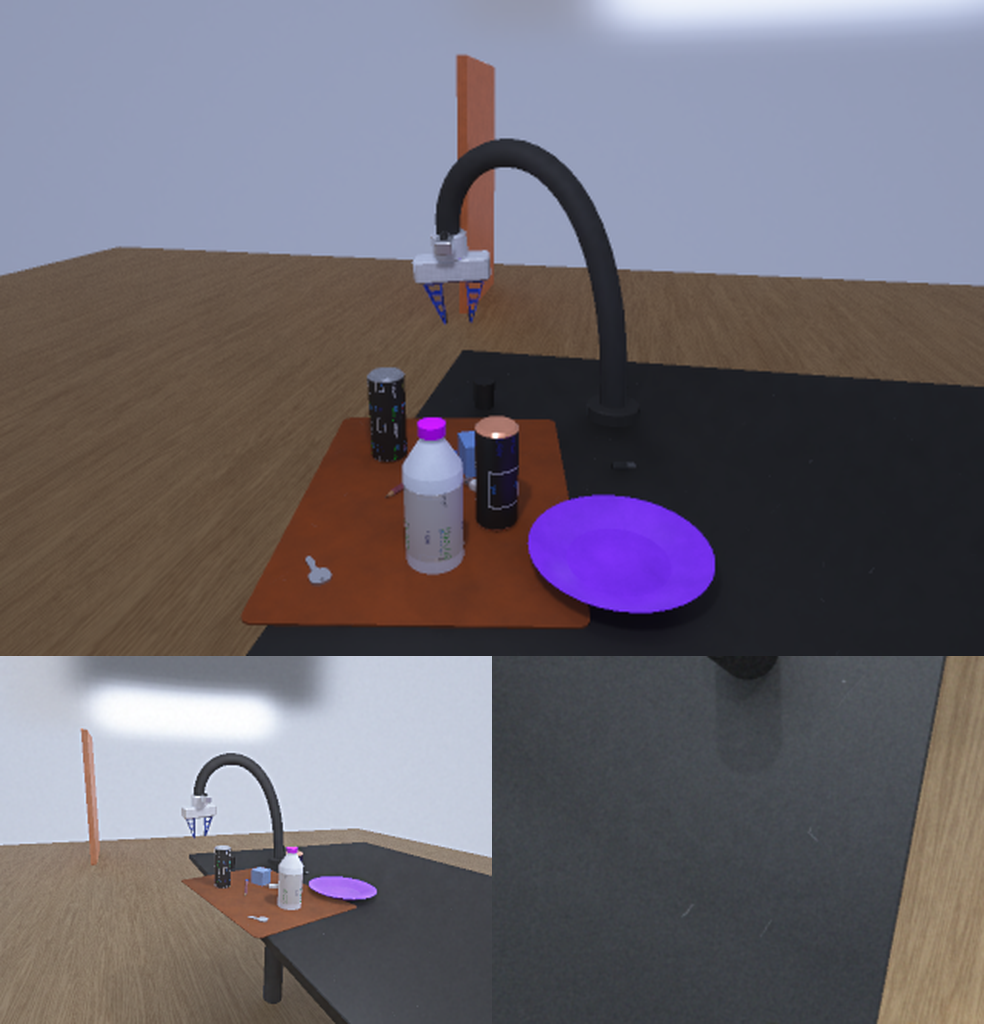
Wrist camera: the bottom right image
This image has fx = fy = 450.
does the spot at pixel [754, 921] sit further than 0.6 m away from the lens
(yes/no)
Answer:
No
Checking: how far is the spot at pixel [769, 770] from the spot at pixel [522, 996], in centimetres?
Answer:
22.3
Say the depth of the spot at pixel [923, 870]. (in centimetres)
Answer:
86.1
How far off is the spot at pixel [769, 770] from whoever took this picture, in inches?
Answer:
10.3
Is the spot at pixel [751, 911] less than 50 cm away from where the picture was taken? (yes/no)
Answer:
Yes
